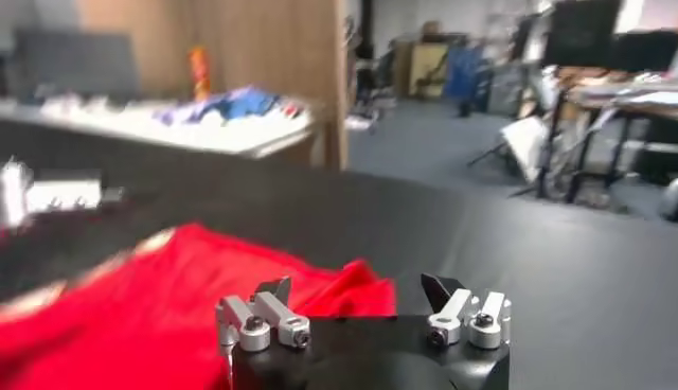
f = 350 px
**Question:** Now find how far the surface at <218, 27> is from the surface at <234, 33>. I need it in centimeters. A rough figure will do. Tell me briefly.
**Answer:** The surface at <218, 27> lies at a distance from the surface at <234, 33> of about 7 centimeters.

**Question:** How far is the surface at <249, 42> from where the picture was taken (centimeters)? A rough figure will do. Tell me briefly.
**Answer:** The camera is separated from the surface at <249, 42> by 140 centimeters.

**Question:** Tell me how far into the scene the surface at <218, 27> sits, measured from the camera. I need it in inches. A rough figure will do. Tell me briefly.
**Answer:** In camera coordinates, the surface at <218, 27> has a depth of 55 inches.

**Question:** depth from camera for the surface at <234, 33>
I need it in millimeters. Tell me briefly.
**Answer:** Measured from the camera, the surface at <234, 33> is 1401 millimeters away.

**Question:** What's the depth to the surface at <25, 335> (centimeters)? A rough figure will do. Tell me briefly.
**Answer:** The distance from the camera to the surface at <25, 335> is 29 centimeters.

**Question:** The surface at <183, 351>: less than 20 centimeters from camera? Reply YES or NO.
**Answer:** NO

